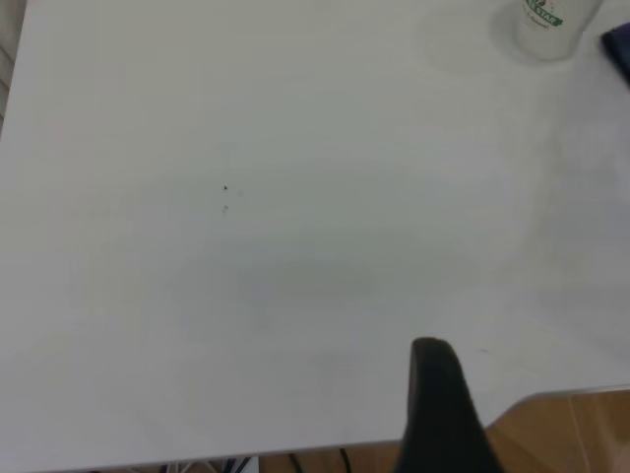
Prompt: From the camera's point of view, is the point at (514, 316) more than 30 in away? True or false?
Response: false

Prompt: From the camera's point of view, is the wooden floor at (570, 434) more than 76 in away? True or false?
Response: false

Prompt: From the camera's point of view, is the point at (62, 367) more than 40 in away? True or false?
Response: false

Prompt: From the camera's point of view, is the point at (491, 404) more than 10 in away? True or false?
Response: true

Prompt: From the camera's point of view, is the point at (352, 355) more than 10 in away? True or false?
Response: true

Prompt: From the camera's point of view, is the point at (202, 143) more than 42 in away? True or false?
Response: false

